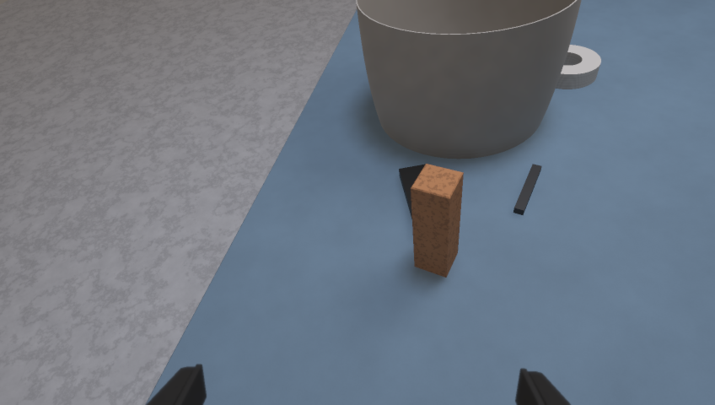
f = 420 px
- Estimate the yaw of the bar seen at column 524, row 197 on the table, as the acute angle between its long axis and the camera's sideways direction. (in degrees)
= 60
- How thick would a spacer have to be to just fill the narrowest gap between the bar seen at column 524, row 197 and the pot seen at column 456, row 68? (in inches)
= 1.3
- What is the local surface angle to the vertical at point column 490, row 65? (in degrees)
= 1
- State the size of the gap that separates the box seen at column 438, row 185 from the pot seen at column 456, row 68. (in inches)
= 4.0
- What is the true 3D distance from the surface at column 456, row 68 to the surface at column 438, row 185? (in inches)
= 4.9
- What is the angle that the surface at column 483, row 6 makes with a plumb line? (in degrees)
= 3
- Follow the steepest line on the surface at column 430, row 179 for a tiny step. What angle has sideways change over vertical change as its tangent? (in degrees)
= 90
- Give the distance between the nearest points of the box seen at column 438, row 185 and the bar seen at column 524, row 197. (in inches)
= 2.6
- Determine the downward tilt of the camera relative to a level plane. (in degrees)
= 45
